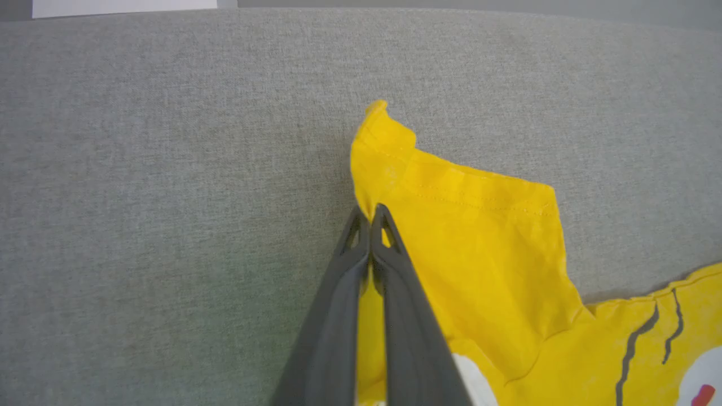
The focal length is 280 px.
The distance between the lens and the sleeve seen at (463, 236) is 146 mm.
From the camera, point (641, 317) is more distant than point (108, 193) by 46 mm.
The distance separating point (241, 80) and point (108, 193) is roughly 75 mm.
The range from the camera to point (576, 85) is 168 mm.
From the lens, point (95, 307) is about 105 mm away.
